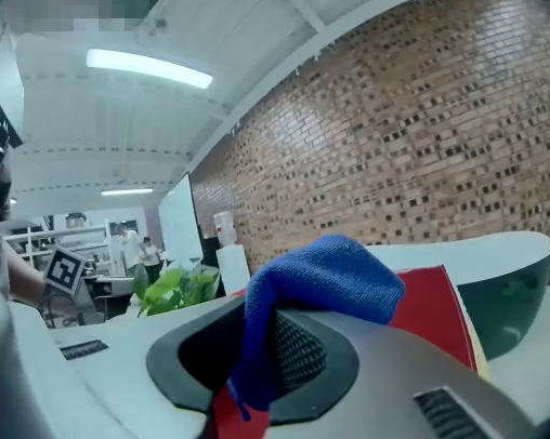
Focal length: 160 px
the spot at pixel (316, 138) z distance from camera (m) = 1.62
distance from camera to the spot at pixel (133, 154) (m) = 2.83
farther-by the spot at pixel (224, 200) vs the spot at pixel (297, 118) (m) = 1.08
